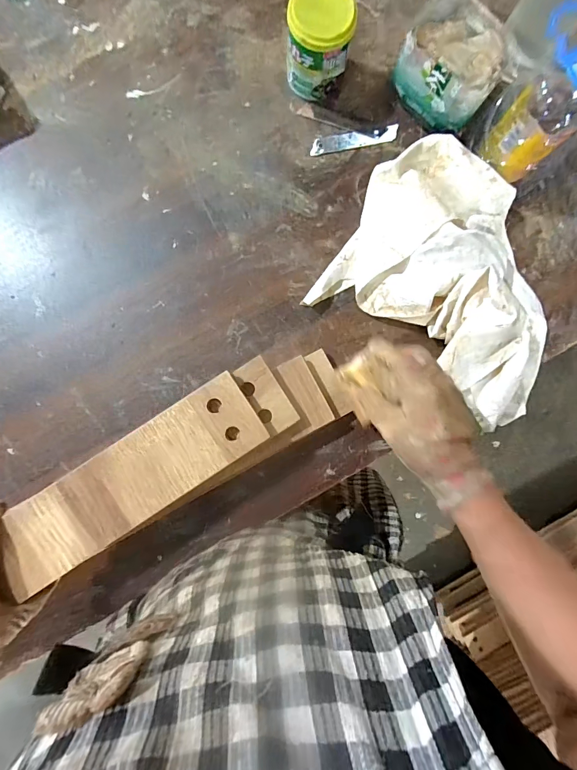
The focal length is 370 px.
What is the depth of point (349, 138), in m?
0.422
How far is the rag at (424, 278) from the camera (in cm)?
39.5
